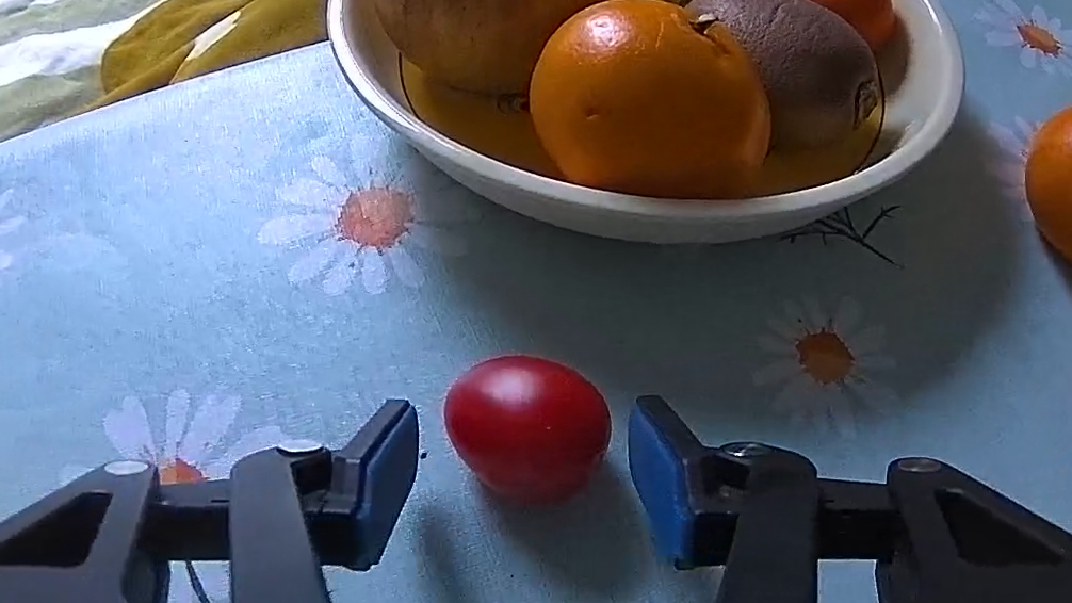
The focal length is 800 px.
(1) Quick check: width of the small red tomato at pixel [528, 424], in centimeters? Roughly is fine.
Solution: 3 cm
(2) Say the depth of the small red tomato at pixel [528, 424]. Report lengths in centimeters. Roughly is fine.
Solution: 15 cm
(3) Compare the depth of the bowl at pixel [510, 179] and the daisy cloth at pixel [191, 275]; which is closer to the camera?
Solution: The bowl
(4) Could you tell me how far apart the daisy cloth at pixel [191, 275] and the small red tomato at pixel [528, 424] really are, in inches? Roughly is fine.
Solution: 4 in
